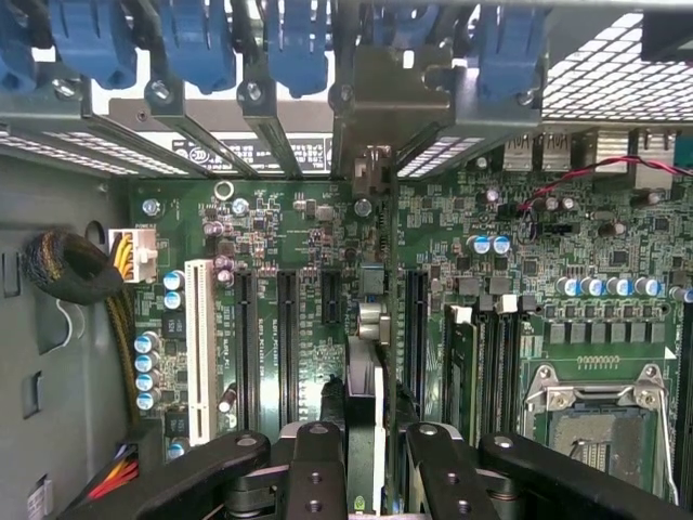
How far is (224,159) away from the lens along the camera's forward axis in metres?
0.158

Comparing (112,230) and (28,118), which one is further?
(112,230)

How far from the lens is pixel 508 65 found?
0.084 m

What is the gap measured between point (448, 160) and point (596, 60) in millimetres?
52

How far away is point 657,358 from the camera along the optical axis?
0.216 meters

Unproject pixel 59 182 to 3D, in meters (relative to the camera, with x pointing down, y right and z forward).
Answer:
(-0.031, -0.108, 0.158)

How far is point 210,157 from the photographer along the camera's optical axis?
0.156 meters

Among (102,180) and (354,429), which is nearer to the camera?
(354,429)

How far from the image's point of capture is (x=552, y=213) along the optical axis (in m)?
0.206

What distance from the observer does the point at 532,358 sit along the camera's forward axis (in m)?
0.213

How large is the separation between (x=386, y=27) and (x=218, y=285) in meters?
0.148

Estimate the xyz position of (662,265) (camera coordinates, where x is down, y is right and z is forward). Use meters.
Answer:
(0.001, 0.160, 0.213)

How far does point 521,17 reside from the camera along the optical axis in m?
0.077

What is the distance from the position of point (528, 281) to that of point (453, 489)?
15.3 cm

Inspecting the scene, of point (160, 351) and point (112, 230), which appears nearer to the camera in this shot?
point (112, 230)

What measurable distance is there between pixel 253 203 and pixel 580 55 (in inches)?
5.63

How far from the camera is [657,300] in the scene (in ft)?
0.702

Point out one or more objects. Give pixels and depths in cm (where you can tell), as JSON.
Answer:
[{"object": "gpu", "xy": [368, 379]}, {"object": "CPU socket", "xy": [600, 418], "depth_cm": 21.6}]
